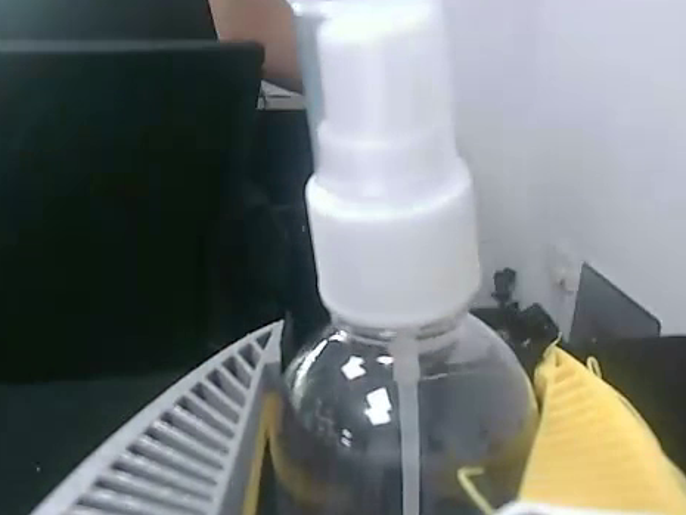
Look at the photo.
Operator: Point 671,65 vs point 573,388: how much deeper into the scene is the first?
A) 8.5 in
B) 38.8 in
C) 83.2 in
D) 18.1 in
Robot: B) 38.8 in
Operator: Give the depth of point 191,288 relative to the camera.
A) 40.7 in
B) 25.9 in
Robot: B) 25.9 in
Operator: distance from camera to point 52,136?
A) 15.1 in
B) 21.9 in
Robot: B) 21.9 in
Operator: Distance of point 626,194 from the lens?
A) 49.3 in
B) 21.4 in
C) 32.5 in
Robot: A) 49.3 in
